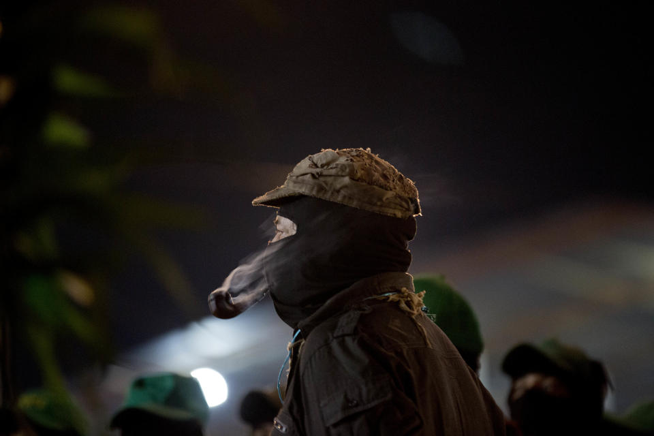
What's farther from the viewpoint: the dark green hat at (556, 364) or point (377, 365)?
That would be the dark green hat at (556, 364).
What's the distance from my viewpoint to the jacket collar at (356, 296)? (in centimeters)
It's 135.8 cm away.
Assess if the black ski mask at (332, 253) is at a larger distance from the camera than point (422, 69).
No.
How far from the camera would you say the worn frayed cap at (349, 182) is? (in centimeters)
Roughly 136.5 cm from the viewpoint.
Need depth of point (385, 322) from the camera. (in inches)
Roughly 52.7 in from the viewpoint.
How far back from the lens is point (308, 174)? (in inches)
About 54.6 in from the camera.
